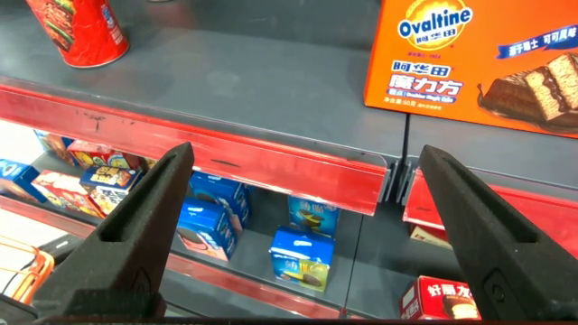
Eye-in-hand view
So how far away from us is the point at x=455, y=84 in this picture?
21.0 centimeters
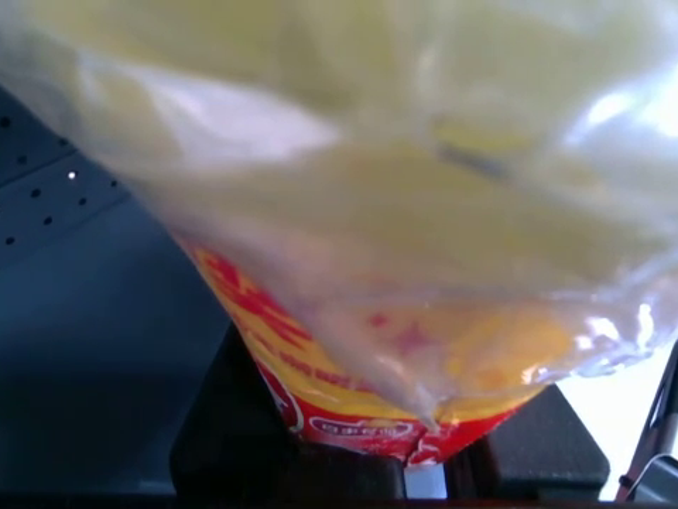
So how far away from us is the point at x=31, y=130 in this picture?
25.4 centimeters
